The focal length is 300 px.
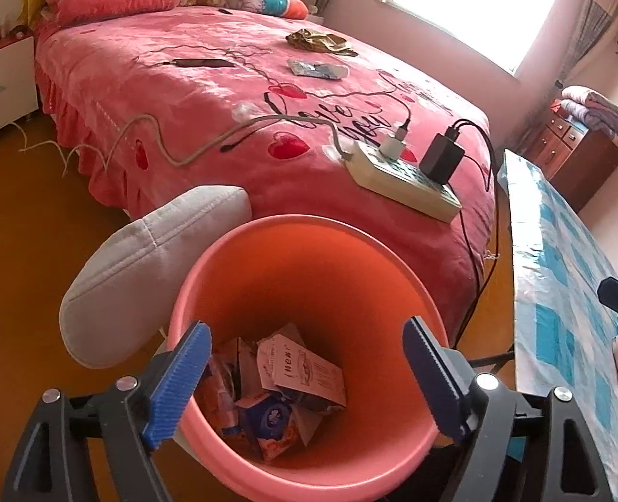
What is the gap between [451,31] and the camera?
188.2cm

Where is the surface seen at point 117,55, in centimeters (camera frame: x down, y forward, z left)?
(-46.5, 46.8, 45.7)

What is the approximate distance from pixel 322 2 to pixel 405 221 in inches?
118.31

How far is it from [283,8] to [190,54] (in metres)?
1.384

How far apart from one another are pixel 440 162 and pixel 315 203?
19.8 centimetres

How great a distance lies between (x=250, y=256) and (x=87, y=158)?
24.87 inches

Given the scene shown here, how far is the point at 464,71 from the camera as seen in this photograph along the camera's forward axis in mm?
2001

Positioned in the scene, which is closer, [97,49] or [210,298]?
[210,298]

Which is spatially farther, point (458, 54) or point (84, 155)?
point (458, 54)

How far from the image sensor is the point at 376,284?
0.273 meters

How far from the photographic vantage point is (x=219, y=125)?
0.380 m

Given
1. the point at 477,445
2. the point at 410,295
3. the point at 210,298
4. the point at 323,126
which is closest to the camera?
the point at 477,445

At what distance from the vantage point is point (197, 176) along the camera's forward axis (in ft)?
1.222

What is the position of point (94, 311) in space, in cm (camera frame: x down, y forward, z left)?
(5.0, 18.8, 17.4)

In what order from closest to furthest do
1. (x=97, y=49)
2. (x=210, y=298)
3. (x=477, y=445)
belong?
1. (x=477, y=445)
2. (x=210, y=298)
3. (x=97, y=49)

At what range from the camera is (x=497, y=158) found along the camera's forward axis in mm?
2231

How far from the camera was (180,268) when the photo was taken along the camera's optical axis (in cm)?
25.1

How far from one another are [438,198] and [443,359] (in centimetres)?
31.3

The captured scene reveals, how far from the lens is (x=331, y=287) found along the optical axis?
30.0cm

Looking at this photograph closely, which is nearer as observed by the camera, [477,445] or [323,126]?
[477,445]

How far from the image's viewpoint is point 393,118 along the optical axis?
1.961 ft

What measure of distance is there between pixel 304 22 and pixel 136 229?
198.7 cm

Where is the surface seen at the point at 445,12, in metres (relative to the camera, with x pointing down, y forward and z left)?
(-2.199, 1.812, -1.278)
